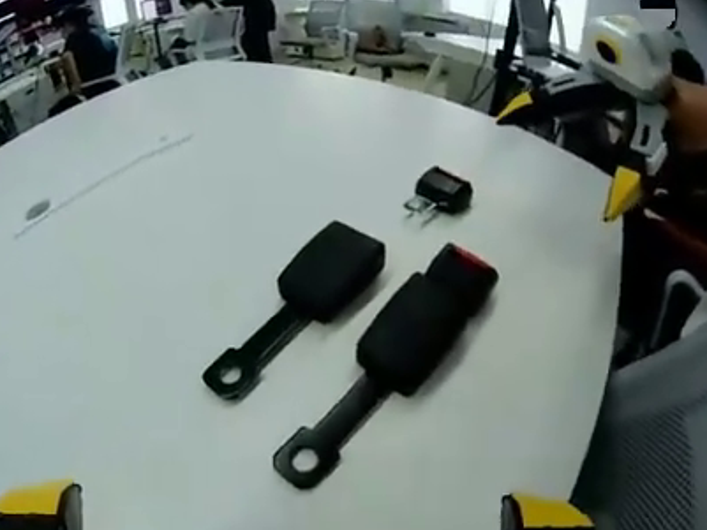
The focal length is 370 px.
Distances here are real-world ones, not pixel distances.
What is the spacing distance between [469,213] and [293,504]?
315 millimetres

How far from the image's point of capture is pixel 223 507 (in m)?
0.15

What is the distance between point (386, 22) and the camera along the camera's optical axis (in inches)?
106.61

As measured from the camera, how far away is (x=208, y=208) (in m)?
0.33

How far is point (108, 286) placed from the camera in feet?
0.80

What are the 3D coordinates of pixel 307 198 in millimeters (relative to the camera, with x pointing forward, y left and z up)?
(359, 43, 65)

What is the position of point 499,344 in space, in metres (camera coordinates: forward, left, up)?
(0.255, -0.108, -0.054)

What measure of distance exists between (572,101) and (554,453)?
0.989 feet

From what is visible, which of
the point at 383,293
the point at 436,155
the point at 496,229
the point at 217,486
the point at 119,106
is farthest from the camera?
the point at 119,106

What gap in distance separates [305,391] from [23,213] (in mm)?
396

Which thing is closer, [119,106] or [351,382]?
[351,382]

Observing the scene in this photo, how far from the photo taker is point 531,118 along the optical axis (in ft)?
1.01

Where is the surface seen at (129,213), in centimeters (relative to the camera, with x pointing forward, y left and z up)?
(31.5, 21.3, 5.6)

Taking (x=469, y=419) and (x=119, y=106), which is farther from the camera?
(x=119, y=106)

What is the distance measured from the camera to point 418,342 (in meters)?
0.22

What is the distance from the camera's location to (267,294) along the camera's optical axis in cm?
26.2

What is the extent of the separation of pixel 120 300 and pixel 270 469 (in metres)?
0.17

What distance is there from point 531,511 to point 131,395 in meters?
0.21

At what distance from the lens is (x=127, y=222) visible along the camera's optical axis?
0.30 metres

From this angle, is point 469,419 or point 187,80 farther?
point 187,80

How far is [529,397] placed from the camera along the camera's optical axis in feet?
0.74

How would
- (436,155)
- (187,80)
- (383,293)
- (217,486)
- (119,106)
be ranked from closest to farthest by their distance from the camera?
(217,486) → (383,293) → (436,155) → (119,106) → (187,80)

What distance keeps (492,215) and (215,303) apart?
0.29 meters
